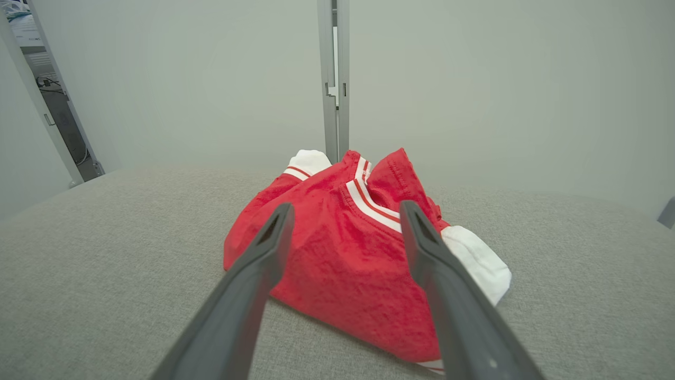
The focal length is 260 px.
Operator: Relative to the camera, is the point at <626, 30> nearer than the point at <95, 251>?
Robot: No
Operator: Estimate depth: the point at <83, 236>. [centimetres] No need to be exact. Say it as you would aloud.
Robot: Thirty-four centimetres
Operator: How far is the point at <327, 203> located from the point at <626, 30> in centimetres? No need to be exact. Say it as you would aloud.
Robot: Eighty centimetres
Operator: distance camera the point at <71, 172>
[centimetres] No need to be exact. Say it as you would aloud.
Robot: Eighty-three centimetres
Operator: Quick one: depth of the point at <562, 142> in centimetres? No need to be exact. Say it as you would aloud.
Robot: Sixty-seven centimetres
